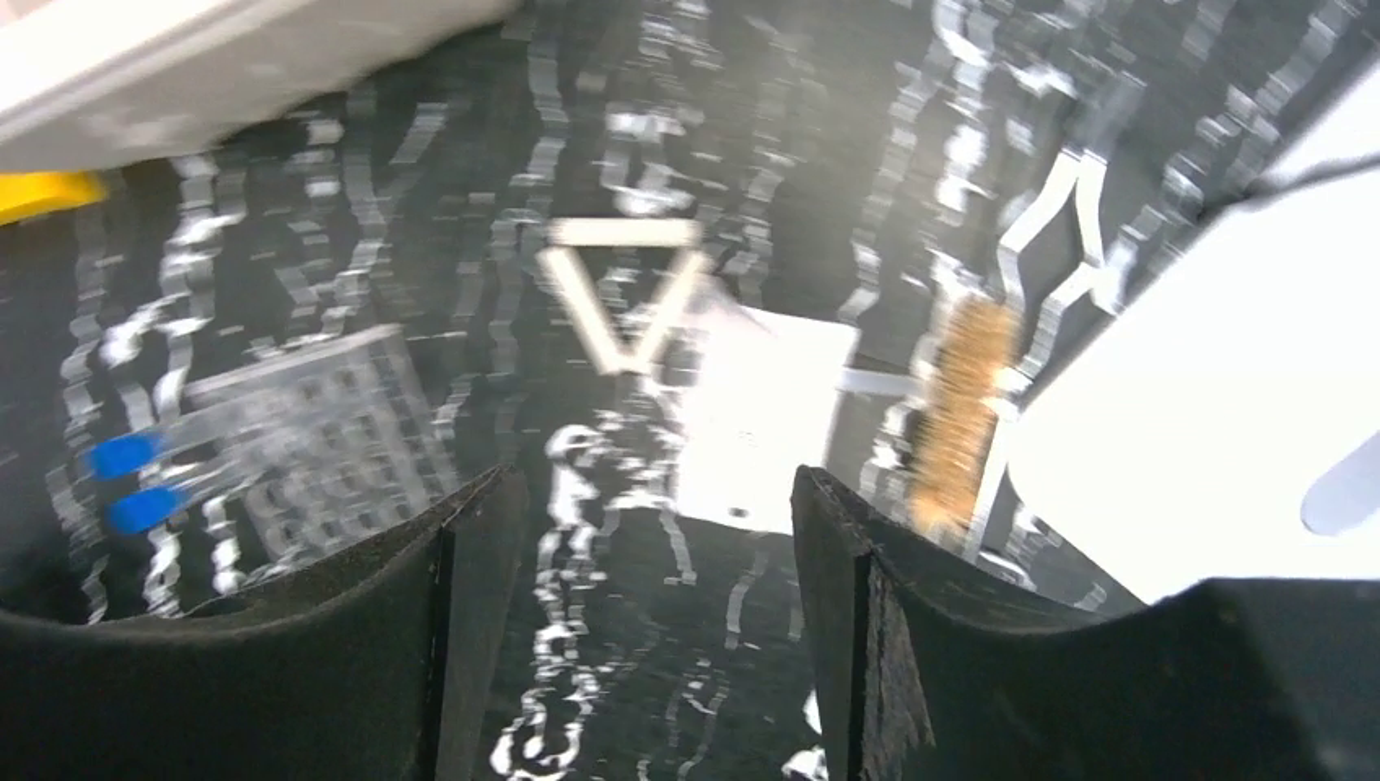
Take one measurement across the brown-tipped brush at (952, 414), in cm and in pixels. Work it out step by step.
True span: about 2.5 cm
Edge pixels: (928, 408), (992, 425)
Span in pixels = sqrt((992 - 928)^2 + (425 - 408)^2) = 66 px
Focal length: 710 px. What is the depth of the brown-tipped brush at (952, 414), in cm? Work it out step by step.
Distance from the camera = focal length * true span / span in pixels = 710 * 2.5 / 66 = 26.9 cm
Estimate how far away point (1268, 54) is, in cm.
24.0
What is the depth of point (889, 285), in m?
0.276
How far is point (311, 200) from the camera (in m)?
0.294
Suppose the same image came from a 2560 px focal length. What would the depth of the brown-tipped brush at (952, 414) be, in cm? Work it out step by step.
Distance from the camera = focal length * true span / span in pixels = 2560 * 2.5 / 66 = 97.0 cm
